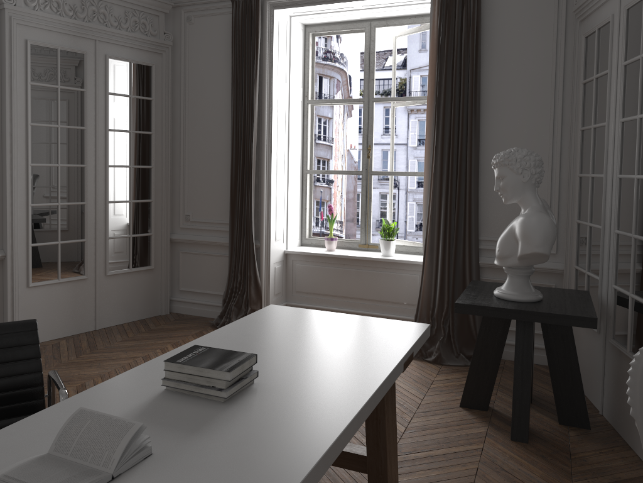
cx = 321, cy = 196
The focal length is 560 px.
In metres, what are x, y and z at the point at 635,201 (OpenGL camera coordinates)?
(1.75, -0.03, -3.10)

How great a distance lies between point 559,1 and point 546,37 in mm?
280

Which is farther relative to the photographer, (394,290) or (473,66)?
(394,290)

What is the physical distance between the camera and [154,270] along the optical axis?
219 inches

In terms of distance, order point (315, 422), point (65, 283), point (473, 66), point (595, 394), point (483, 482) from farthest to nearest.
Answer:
point (65, 283), point (473, 66), point (595, 394), point (483, 482), point (315, 422)

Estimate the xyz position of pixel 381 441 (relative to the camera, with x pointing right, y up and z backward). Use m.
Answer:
(0.26, -1.06, -2.41)

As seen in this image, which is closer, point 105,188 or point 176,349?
point 176,349

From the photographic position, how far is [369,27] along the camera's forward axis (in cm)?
556

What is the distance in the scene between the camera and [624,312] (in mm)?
3222

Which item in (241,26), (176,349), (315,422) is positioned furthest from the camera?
(241,26)

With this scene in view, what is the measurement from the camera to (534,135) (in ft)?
14.4

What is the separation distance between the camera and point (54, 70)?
15.4 feet

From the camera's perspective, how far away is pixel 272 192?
5.32 metres

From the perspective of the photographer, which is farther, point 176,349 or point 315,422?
point 176,349

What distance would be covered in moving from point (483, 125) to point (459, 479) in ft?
9.01

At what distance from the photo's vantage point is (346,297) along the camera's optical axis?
17.8 feet

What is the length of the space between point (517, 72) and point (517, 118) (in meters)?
0.36

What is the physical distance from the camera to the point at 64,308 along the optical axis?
487 cm

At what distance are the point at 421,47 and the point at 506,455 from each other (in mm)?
6397

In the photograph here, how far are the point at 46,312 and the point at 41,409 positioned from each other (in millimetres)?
2971

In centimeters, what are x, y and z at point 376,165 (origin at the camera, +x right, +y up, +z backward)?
(85, 48, -854)

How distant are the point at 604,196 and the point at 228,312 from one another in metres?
3.38

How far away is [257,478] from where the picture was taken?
137 cm
